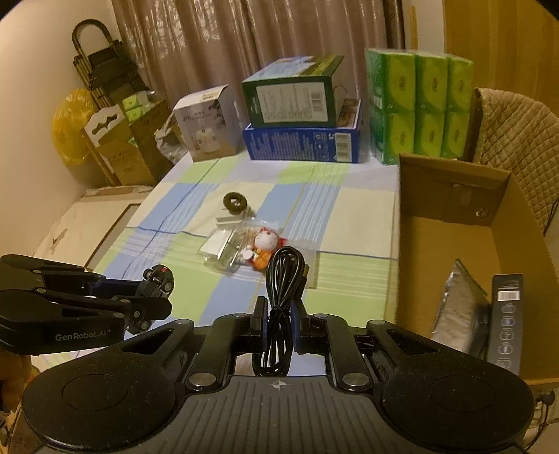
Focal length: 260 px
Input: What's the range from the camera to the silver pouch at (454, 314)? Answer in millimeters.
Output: 257
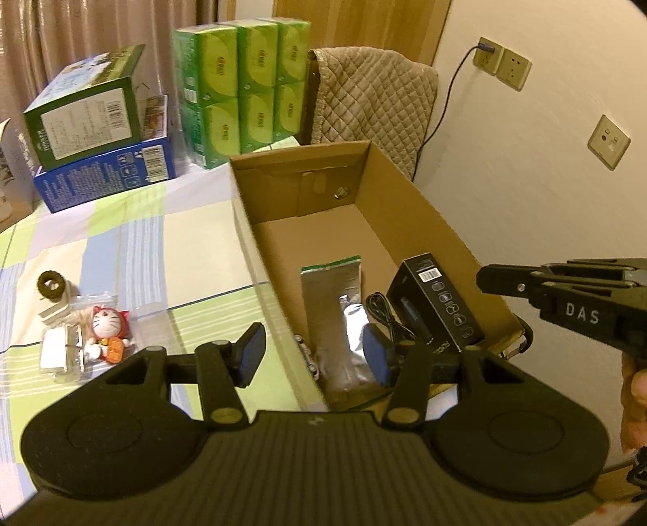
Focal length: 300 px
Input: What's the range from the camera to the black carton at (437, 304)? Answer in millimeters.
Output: 311
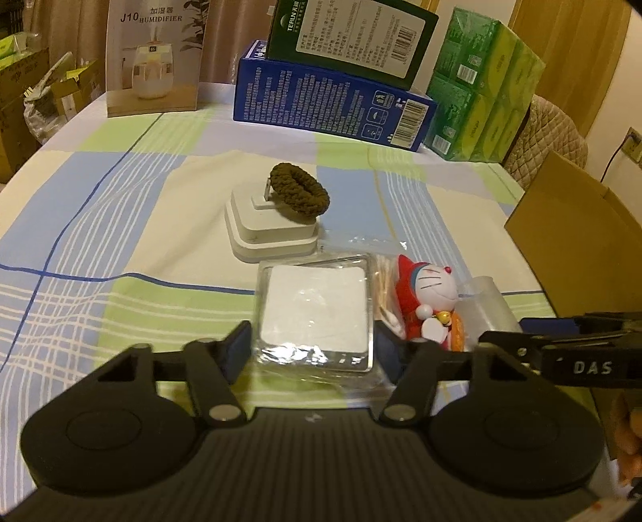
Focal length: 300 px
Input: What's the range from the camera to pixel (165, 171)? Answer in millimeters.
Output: 256
